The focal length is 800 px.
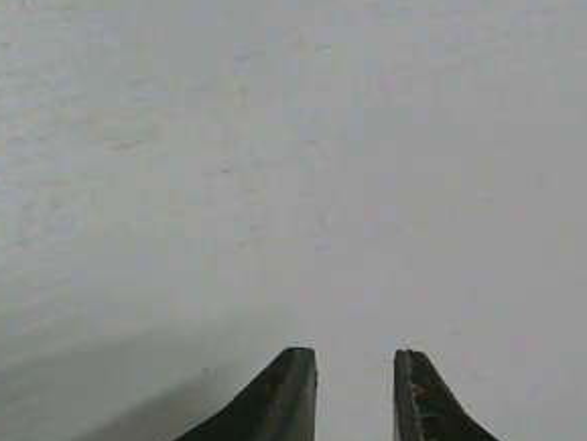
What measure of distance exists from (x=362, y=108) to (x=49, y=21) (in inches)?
3.14

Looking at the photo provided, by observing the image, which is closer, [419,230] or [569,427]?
[419,230]

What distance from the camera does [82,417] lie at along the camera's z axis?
16.7 centimetres

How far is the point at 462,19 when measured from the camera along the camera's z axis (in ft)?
0.748

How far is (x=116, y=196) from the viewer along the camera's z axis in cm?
17.1

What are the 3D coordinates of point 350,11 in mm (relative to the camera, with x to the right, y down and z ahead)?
(15, -53, 205)

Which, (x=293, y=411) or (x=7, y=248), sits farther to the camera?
(x=7, y=248)

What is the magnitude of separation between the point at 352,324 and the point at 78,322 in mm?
73

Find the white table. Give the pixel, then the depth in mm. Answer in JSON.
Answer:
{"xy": [356, 27], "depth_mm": 206}

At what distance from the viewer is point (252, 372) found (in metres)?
0.191

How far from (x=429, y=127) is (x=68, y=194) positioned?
0.337 ft

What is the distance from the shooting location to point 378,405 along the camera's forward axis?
21.5 cm

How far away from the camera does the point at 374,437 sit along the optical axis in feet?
0.702

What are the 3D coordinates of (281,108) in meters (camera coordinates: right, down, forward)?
(-0.002, -0.026, 0.194)

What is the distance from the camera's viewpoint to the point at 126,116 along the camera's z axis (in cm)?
17.2

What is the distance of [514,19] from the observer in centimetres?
24.2

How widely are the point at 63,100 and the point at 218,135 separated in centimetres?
3.5

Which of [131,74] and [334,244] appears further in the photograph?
[334,244]
